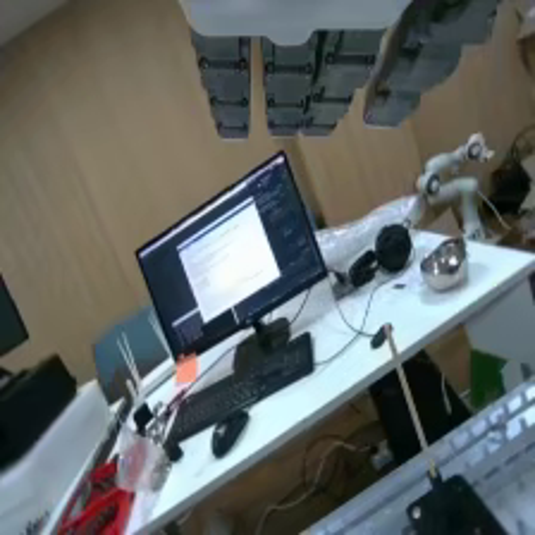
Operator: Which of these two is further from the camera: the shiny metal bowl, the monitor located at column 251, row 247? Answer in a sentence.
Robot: The monitor is further.
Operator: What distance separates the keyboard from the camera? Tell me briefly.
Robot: Approximately 88.2 centimetres.
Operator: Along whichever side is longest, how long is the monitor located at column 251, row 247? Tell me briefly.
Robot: close to 54.3 centimetres
